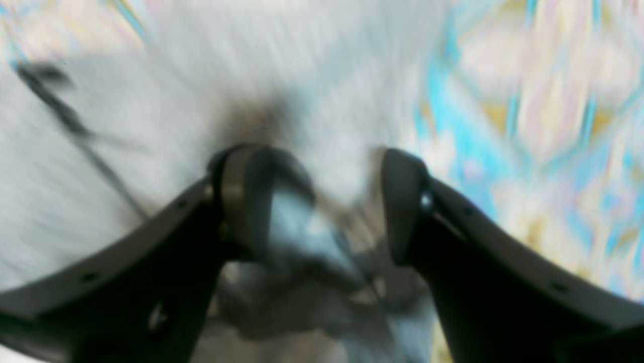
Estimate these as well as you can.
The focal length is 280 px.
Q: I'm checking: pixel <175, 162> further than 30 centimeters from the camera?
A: Nope.
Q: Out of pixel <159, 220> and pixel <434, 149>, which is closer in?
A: Pixel <159, 220>.
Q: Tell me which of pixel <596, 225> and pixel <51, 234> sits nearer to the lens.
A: Pixel <596, 225>.
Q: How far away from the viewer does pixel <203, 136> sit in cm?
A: About 14.0 centimeters.
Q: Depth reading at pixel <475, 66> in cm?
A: About 12.4 centimeters.
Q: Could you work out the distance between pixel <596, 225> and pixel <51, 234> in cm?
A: About 28.0 centimeters.
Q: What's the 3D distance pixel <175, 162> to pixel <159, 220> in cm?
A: About 7.8 centimeters.
